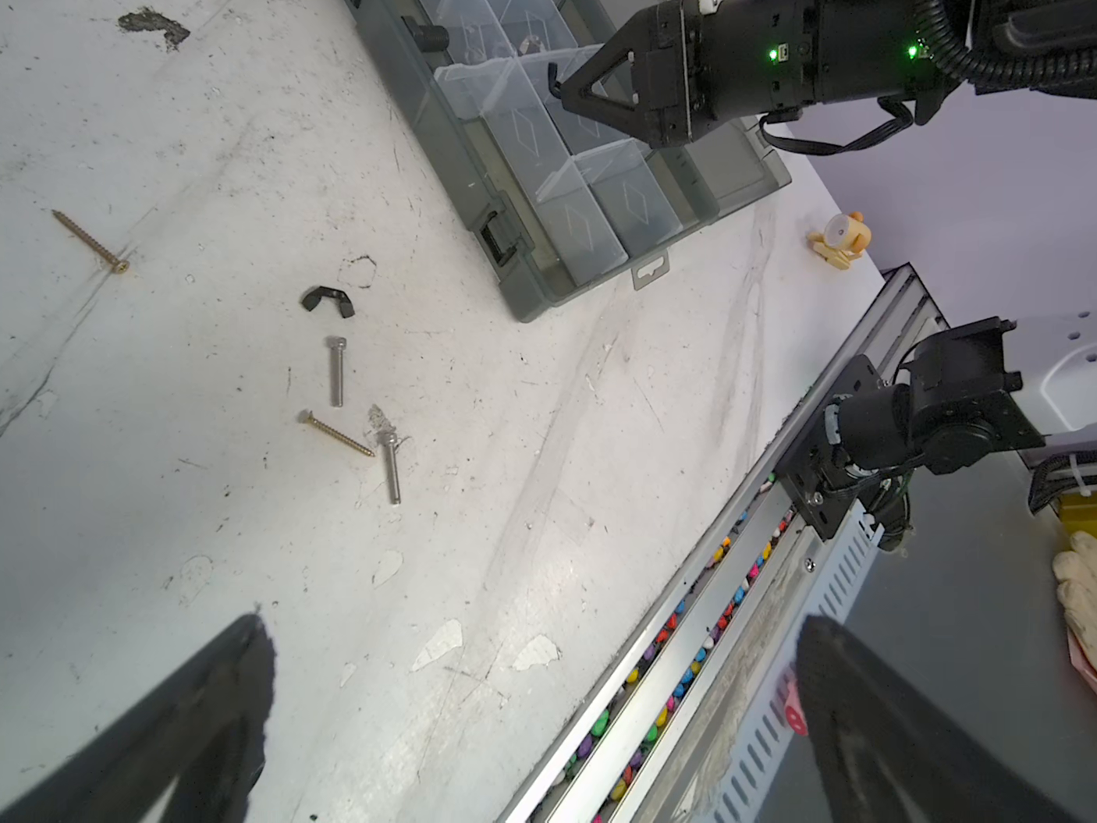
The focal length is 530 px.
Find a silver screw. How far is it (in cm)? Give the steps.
Location: (339, 343)
Edges: (337, 337), (337, 406)
Size in the image = 406 - 337 = 69 px
Physical size: about 3.5 cm
Distance from the camera = focal length * physical size / size in the image = 530 * 3.5 / 69 = 26.9 cm
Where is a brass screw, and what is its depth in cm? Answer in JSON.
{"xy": [120, 265], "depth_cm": 25.3}
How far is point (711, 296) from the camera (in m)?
0.462
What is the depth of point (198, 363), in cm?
25.8
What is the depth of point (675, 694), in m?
0.333
